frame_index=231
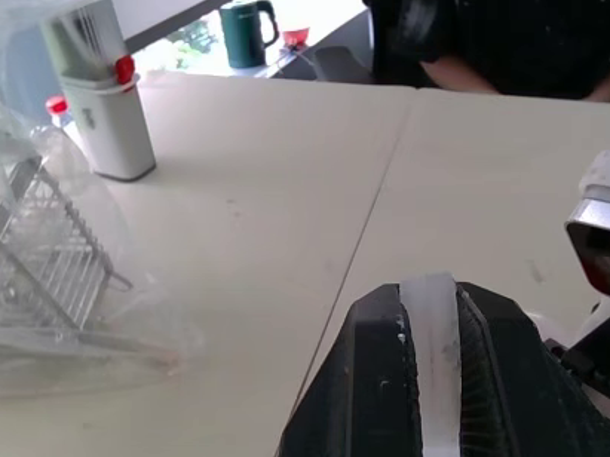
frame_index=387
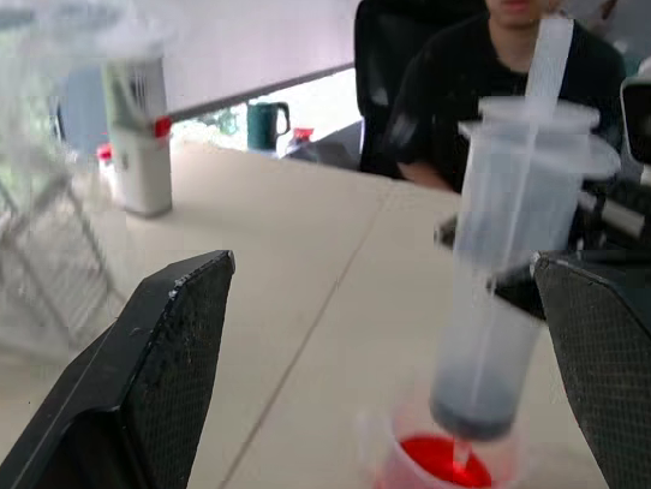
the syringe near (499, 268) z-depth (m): 0.164
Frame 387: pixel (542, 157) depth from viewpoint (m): 0.144
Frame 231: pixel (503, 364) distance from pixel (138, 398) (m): 0.351
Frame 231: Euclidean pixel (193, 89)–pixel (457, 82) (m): 0.491
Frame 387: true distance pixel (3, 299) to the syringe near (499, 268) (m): 0.271
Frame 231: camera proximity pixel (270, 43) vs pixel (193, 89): pixel (193, 89)
